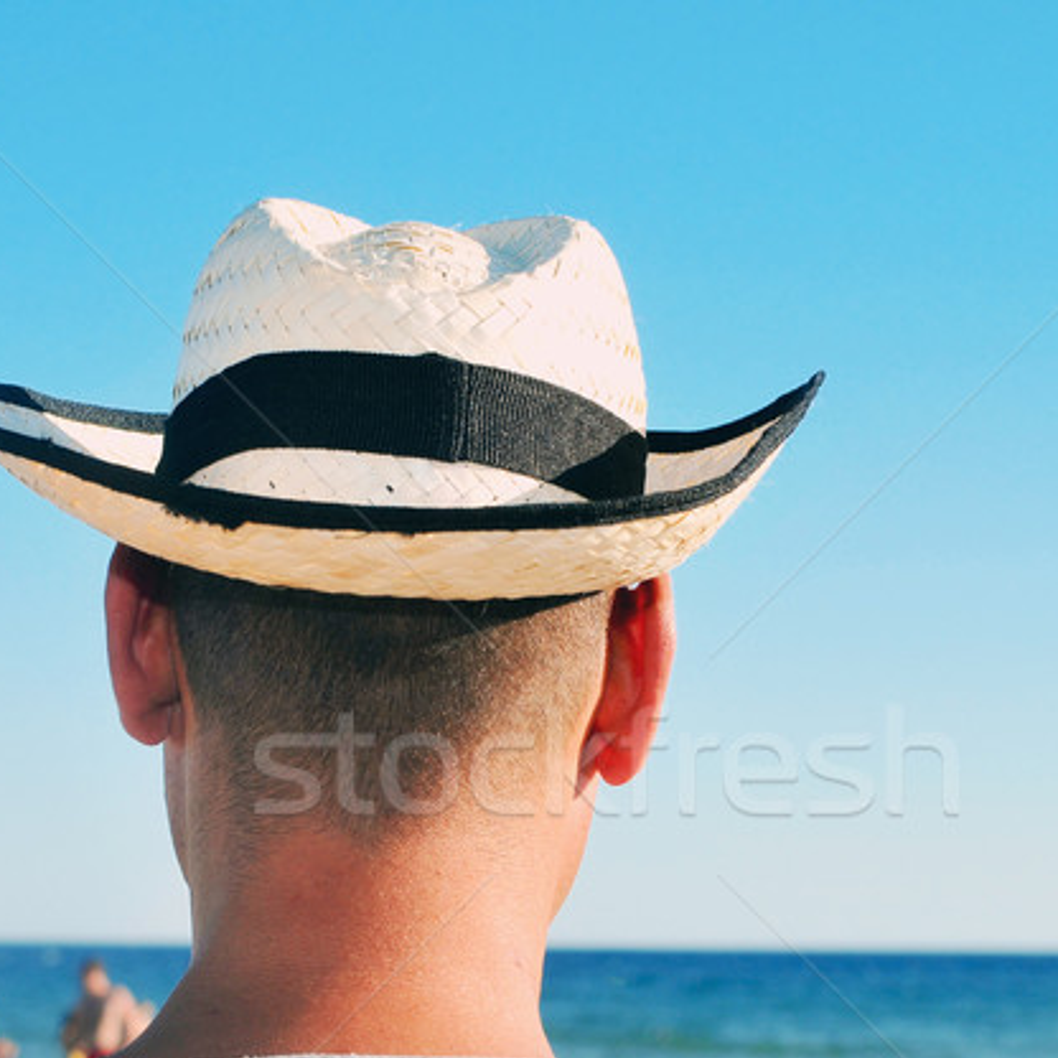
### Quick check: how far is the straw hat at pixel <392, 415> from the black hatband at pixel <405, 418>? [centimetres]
0.5 cm

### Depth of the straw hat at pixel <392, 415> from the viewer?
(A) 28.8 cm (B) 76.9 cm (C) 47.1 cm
B

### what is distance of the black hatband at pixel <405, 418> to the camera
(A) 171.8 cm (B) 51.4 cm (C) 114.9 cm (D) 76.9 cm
D

